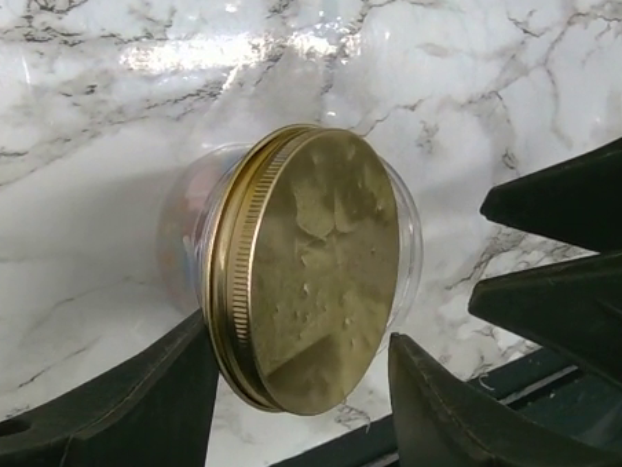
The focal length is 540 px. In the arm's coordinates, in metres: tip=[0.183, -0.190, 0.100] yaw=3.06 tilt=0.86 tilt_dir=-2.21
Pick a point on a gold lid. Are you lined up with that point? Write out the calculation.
Gold lid: pixel (303, 252)
Spot straight below the gripper: (284, 338)
Offset right in the image ~ 0.007 m
Offset up in the image ~ 0.024 m
Image right, in the arm's axes = (cos(yaw), sin(yaw)) = (cos(3.06), sin(3.06)) = (-0.997, 0.082)
Image up, in the arm's axes = (-sin(yaw), cos(yaw)) = (-0.082, -0.997)
Move = offset right * image right + offset up * image up = 0.007 * (-0.997, 0.082) + 0.024 * (-0.082, -0.997) = (-0.009, -0.023) m
Goal = tip + move = (0.183, -0.190) + (-0.009, -0.023) = (0.174, -0.213) m
Distance to move = sqrt((-0.009)**2 + (-0.023)**2) = 0.025 m
Lined up (within 0.02 m)? 0.025 >= 0.02, so no
